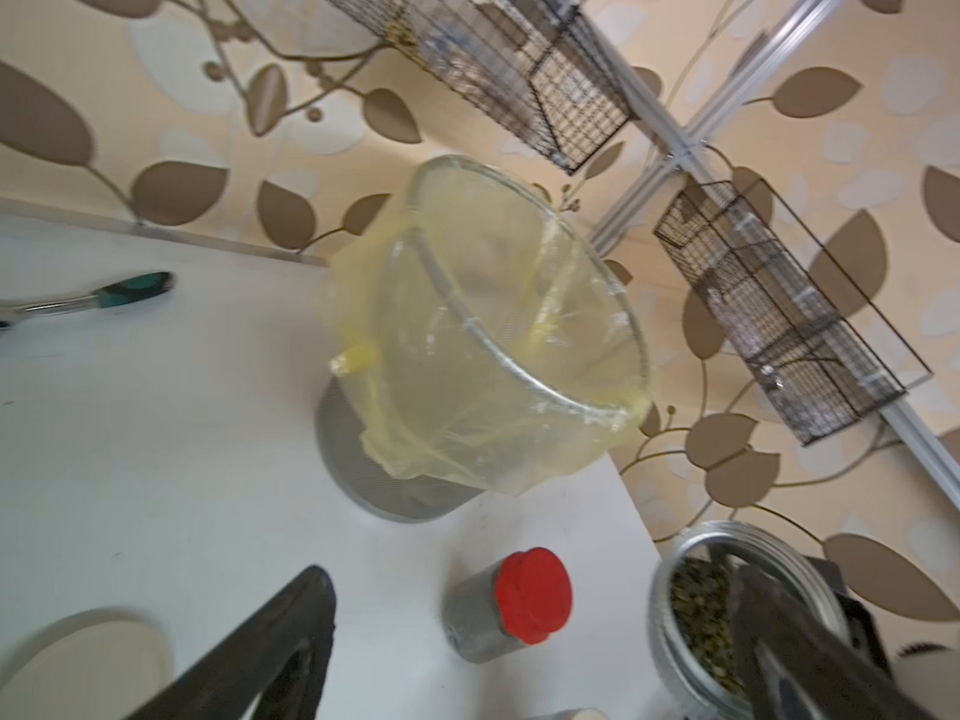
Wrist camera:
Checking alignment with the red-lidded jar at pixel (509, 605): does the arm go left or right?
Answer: left
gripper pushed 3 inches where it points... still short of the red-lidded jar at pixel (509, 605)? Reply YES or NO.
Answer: YES
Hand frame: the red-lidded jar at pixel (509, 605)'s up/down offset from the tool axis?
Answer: down 9.5 inches
